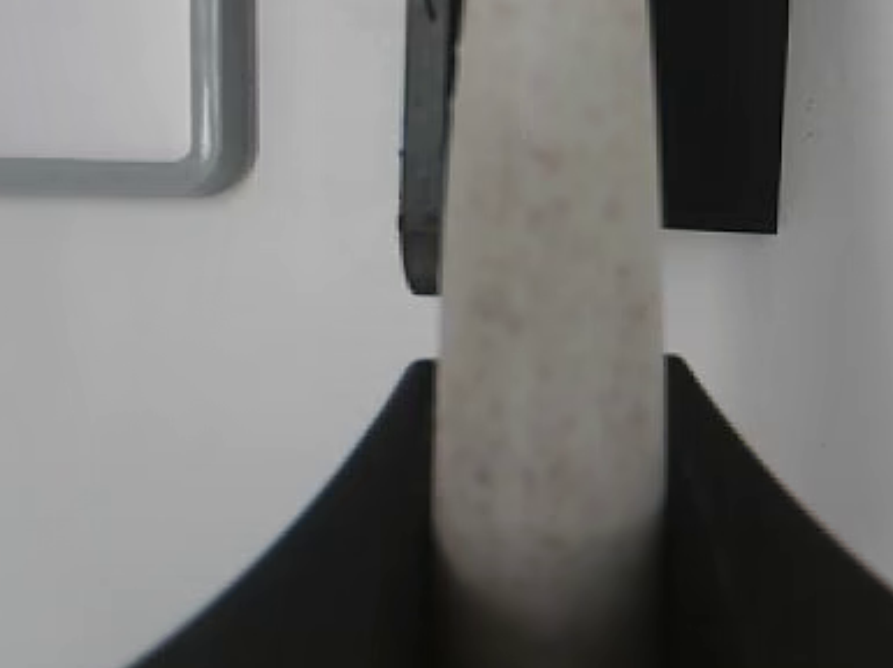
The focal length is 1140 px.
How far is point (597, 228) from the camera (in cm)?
8.9
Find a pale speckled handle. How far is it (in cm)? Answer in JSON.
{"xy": [548, 485], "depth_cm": 8.6}
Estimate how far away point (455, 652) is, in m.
0.087
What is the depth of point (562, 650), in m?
0.085
